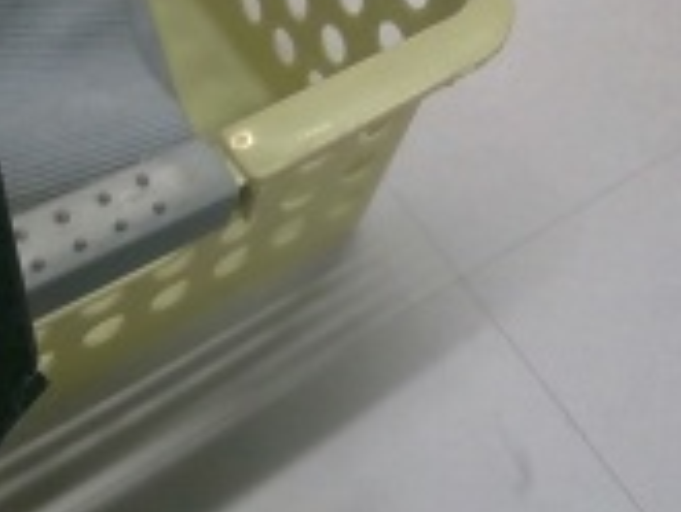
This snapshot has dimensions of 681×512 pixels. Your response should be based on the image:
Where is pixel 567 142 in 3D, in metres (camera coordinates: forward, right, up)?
(0.256, 0.066, 0.033)

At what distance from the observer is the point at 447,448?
0.20 meters

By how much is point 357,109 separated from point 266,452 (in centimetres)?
8.6

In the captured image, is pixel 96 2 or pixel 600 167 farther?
pixel 600 167

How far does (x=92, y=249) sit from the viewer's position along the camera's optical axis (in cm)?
12.0

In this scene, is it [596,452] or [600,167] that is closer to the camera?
[596,452]

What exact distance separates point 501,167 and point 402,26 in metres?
0.07

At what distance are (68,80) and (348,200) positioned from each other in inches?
2.71

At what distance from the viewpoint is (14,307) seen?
0.288ft

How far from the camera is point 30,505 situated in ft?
0.59

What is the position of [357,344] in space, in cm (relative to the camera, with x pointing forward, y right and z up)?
(21.1, 0.4, -2.1)

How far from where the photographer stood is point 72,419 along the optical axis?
0.19 meters

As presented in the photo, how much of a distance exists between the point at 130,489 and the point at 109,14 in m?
0.11

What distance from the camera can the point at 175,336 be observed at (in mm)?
204

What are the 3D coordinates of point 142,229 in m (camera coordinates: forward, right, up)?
(0.123, -0.026, 0.003)

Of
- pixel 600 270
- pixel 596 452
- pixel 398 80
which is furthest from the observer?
pixel 600 270

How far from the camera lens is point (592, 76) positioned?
0.27 m

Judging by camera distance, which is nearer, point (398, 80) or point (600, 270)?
point (398, 80)

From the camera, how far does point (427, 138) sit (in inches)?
9.69

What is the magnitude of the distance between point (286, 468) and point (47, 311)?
85mm

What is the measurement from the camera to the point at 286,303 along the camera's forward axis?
213 mm

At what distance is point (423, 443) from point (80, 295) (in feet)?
0.33

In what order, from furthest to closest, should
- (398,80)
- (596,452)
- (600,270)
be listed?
(600,270)
(596,452)
(398,80)
